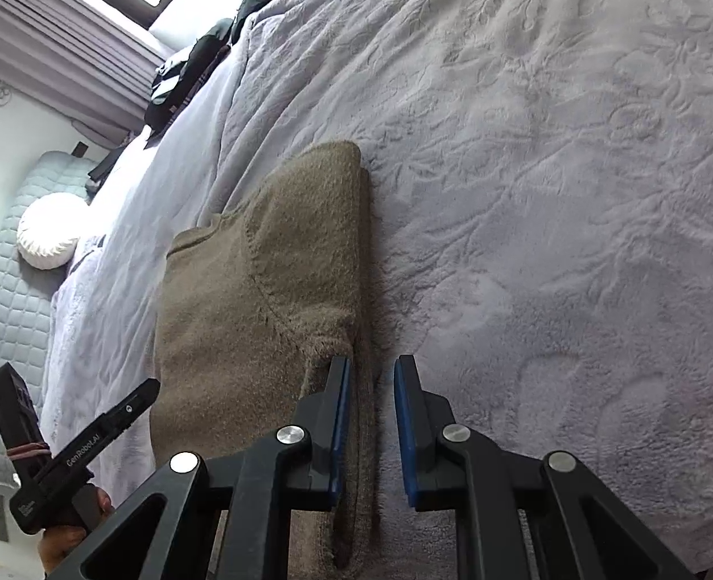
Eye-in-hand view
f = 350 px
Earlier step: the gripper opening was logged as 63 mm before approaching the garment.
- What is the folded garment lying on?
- The folded garment is lying on the bedcover.
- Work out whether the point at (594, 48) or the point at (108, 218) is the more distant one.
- the point at (108, 218)
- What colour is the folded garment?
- The folded garment is brown.
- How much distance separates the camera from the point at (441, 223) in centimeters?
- Depth: 18.1 centimetres.
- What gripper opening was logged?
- 63 mm
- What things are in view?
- A folded garment, a bed with a textured cover, a round cushion, a padded headboard, curtains, dark items at the bed's edge, a hand and black gripper parts.
